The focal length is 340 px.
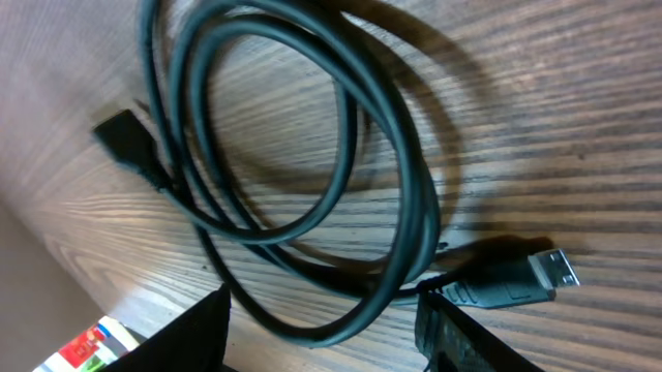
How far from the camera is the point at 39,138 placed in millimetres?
284

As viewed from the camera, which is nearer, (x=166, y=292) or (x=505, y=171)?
(x=505, y=171)

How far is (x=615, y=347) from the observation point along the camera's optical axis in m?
0.095

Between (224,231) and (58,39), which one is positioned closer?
(224,231)

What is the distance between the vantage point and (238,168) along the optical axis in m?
0.147

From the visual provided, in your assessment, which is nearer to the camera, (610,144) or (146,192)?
(610,144)

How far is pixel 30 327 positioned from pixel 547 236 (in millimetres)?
914

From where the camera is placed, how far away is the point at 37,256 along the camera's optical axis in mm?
681

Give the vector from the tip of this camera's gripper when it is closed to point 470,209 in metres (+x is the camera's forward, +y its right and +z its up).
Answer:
(0.001, 0.041, 0.028)

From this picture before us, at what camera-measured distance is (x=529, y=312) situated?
0.343ft

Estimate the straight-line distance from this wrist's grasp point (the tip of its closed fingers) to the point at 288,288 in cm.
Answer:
9.6

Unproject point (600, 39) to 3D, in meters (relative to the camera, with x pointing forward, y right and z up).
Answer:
(0.061, 0.050, 0.027)

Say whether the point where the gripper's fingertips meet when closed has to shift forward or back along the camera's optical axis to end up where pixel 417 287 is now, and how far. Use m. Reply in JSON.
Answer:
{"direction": "forward", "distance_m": 0.020}

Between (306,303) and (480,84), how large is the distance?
0.145 m

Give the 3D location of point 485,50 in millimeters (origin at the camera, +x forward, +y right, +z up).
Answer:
(72, 34, 29)

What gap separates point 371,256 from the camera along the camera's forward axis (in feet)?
0.429

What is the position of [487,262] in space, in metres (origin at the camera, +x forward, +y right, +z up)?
(0.097, 0.047, -0.023)

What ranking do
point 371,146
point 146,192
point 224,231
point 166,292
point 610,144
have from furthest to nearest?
point 166,292 → point 146,192 → point 224,231 → point 371,146 → point 610,144

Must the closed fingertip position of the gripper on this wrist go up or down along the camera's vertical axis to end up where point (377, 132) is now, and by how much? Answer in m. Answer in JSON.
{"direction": "up", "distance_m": 0.050}

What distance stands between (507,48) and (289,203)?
96 mm

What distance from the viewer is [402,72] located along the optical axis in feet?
0.277

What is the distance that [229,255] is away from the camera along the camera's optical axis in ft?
0.665

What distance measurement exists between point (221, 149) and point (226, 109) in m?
0.023

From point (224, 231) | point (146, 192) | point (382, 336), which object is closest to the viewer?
point (224, 231)

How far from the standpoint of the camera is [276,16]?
0.291 ft

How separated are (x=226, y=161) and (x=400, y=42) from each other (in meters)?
0.096

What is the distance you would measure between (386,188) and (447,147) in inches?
1.01
